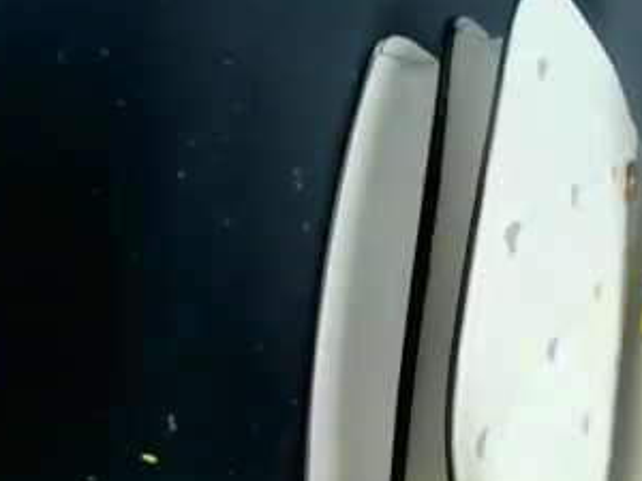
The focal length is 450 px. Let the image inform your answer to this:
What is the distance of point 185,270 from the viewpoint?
4.21 inches

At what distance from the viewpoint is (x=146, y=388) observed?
0.320ft

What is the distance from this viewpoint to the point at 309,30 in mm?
133

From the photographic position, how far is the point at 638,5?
340 millimetres

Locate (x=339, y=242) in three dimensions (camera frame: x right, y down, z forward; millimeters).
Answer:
(5, 1, 129)

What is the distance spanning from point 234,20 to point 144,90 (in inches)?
1.31

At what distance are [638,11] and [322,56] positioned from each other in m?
0.396

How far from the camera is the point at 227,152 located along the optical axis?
0.382 ft

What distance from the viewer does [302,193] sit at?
0.127 metres

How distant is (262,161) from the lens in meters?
0.121

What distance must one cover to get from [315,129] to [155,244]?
5.5 cm

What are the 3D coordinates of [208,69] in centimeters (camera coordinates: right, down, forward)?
(-3.3, -4.6, 11.5)

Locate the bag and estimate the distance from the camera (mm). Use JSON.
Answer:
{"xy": [356, 360], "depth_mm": 125}

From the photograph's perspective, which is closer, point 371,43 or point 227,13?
point 227,13

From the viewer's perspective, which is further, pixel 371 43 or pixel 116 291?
pixel 371 43

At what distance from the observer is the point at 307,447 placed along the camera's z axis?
0.116 metres

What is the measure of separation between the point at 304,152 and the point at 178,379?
0.068 m

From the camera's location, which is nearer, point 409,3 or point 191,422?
point 191,422
